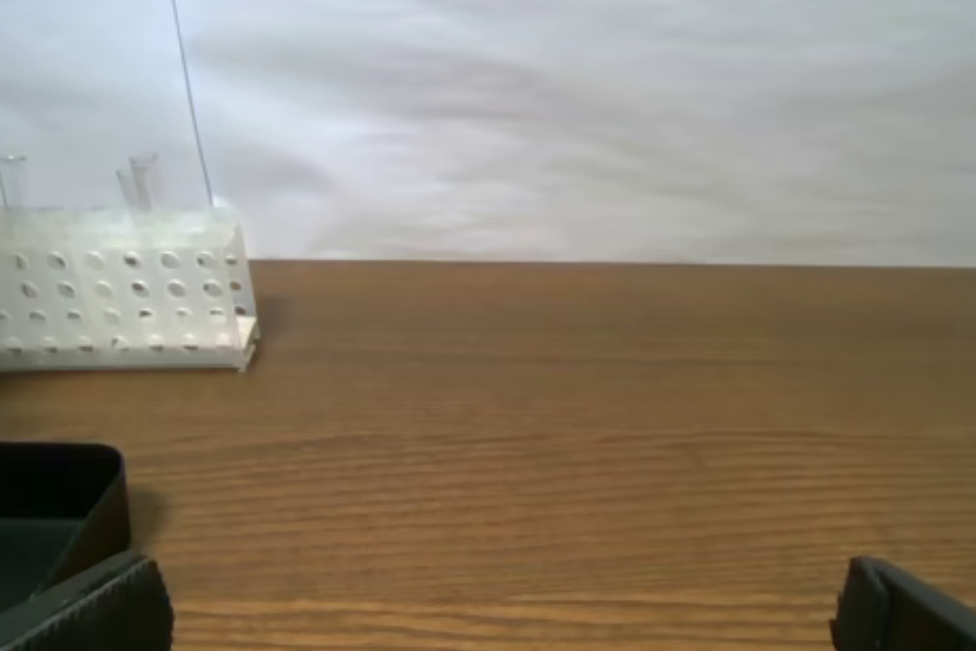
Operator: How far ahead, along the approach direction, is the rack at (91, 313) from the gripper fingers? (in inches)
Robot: ~12.5 inches
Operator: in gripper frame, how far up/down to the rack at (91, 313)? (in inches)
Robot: 3.5 inches down
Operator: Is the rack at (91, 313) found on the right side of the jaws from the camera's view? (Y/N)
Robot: N
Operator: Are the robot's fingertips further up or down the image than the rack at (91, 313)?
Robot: down
